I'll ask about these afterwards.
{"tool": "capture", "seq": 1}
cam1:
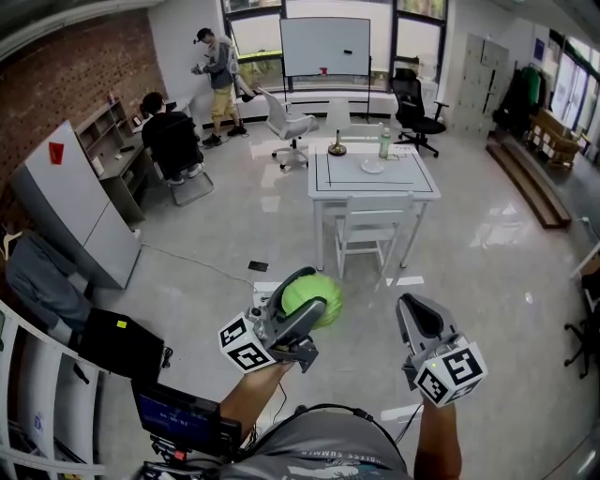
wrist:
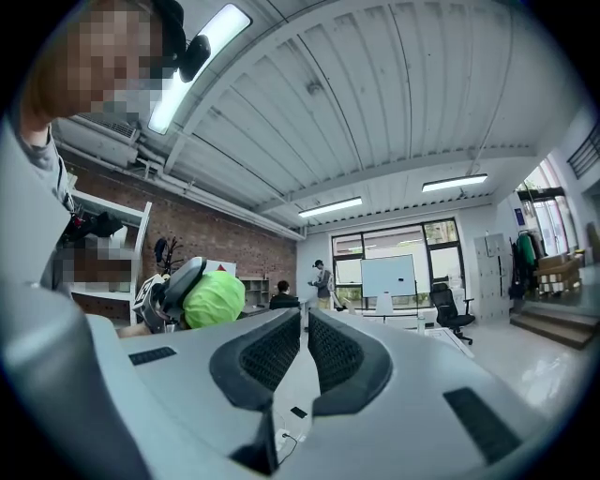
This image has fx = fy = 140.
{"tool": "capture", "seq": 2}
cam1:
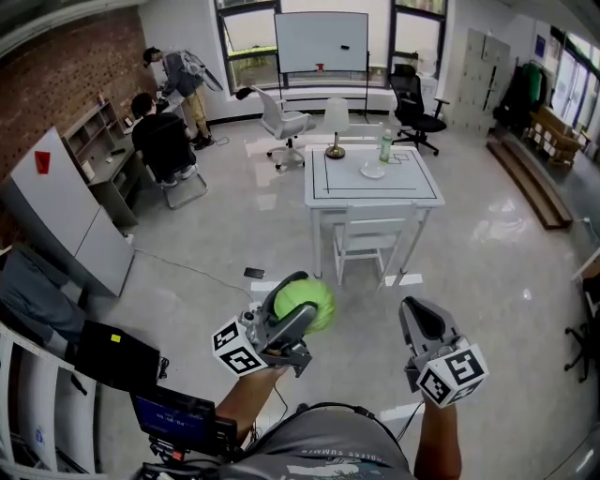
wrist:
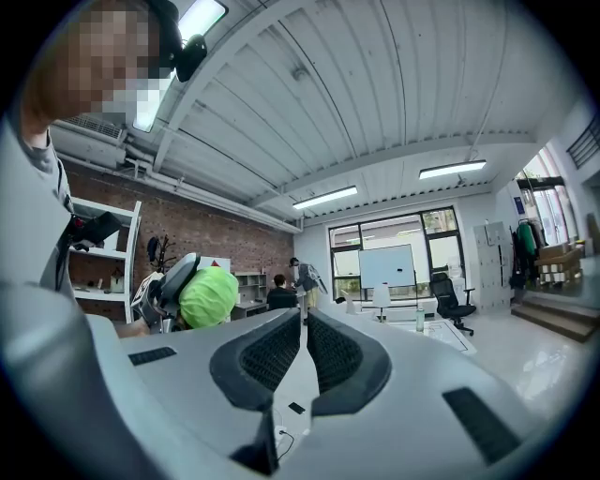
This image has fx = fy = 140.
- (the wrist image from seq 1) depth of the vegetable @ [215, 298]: 0.5ft
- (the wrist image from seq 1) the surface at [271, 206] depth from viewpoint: 9.4ft
